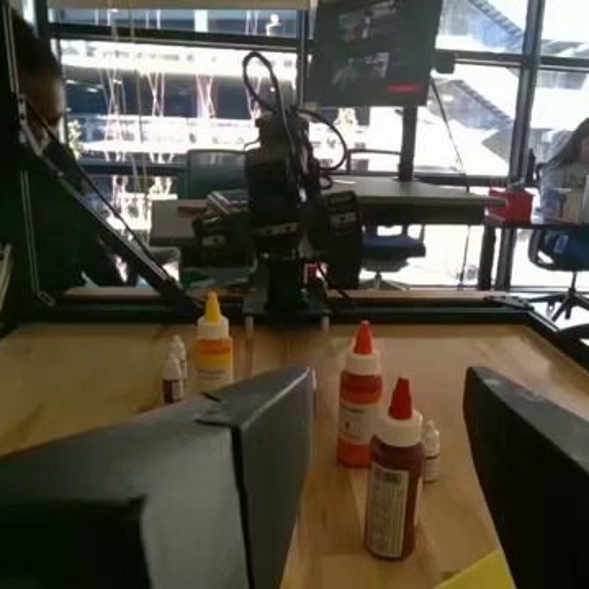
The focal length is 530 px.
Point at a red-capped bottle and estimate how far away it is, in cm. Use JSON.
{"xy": [359, 378], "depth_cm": 41.8}
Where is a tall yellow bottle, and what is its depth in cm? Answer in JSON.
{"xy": [213, 344], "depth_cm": 47.8}
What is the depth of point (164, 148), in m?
3.467
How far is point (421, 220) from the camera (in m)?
1.188
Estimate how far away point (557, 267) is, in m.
3.132
